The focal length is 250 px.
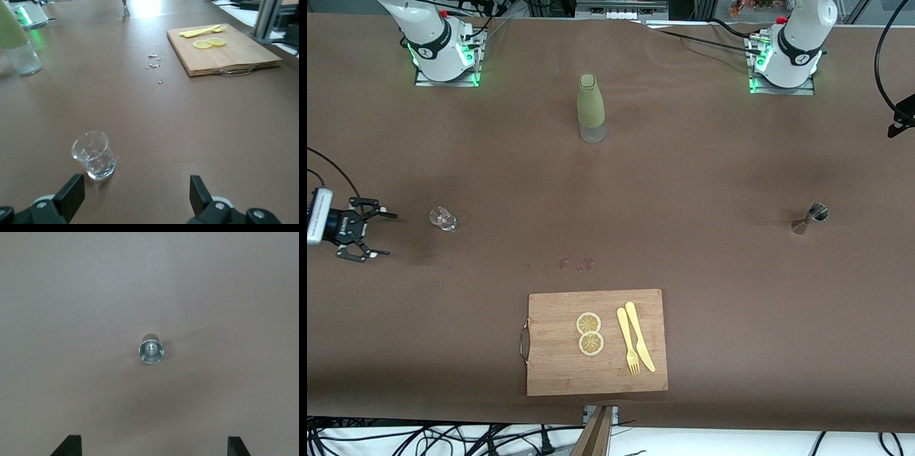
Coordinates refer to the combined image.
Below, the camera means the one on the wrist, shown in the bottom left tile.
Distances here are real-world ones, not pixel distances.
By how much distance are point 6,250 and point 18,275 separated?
0.054 m

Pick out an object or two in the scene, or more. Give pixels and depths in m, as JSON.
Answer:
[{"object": "small metal jigger", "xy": [151, 349], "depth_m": 0.499}]

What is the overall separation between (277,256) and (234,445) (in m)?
0.564

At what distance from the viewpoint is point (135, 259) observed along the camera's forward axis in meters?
0.559

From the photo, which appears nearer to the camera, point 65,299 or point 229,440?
point 229,440

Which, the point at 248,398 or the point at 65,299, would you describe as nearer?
the point at 65,299

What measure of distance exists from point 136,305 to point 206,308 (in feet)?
0.543

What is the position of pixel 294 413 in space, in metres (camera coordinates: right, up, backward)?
(0.391, -0.188, -0.632)

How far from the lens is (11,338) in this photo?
0.584m

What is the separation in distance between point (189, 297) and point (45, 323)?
33.6 centimetres

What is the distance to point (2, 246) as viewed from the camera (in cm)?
55.0

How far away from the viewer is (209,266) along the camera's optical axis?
1.850ft

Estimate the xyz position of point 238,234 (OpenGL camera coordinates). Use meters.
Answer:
(0.205, 0.251, -0.552)

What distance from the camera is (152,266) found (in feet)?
1.845

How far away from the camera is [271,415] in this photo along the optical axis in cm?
63.1

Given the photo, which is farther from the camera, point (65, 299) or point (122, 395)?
point (122, 395)

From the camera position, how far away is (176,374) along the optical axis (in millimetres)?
607

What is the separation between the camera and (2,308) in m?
0.572
